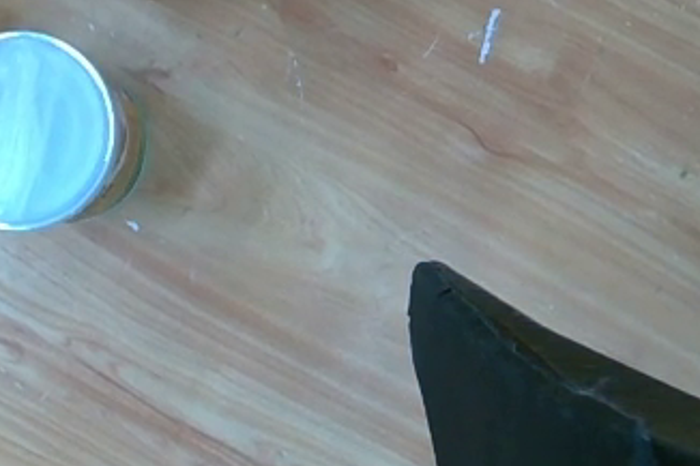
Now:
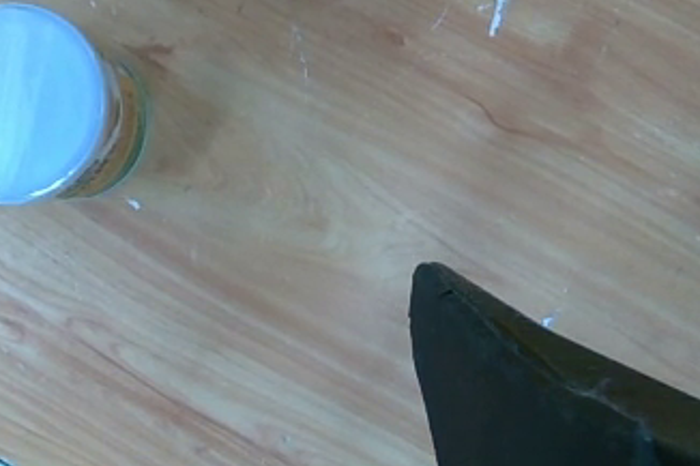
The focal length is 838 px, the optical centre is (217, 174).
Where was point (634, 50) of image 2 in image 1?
[616, 77]
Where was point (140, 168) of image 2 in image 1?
[139, 190]
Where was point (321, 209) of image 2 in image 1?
[317, 230]
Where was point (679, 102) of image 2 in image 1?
[658, 127]
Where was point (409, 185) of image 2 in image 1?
[402, 207]
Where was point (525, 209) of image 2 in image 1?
[513, 230]
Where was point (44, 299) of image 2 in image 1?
[42, 320]
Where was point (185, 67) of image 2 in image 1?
[184, 90]
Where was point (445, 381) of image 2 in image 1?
on the gripper
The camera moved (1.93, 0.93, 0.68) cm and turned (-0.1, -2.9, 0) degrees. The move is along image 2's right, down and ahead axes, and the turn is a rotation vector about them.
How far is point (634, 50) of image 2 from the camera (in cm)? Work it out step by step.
Match in image 1: (616, 77)
Lens distortion: small
Without the rotation = (616, 77) rotated by (0.1, 2.9, 0) degrees = (669, 73)
Parallax in x = 669 − 634 = 35 px
Pixels from centre = 669 − 217 = 452 px
Depth = (focal length × move right − pixels from centre × move ahead) ÷ parallax = (838 × 1.93 − 452 × 0.68) ÷ 35 = (1617.34 − 307.36) ÷ 35 = 1309.98 ÷ 35 = 37.4 cm
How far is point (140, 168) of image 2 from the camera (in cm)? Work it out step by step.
Match in image 1: (139, 190)
Lens distortion: small
Without the rotation = (139, 190) rotated by (0.1, 2.9, 0) degrees = (182, 188)
Parallax in x = 182 − 140 = 42 px
Pixels from centre = 182 − 217 = -35 px
Depth = (focal length × move right − pixels from centre × move ahead) ÷ parallax = (838 × 1.93 − (-35) × 0.68) ÷ 42 = (1617.34 − (-23.8)) ÷ 42 = 1641.14 ÷ 42 = 39.1 cm
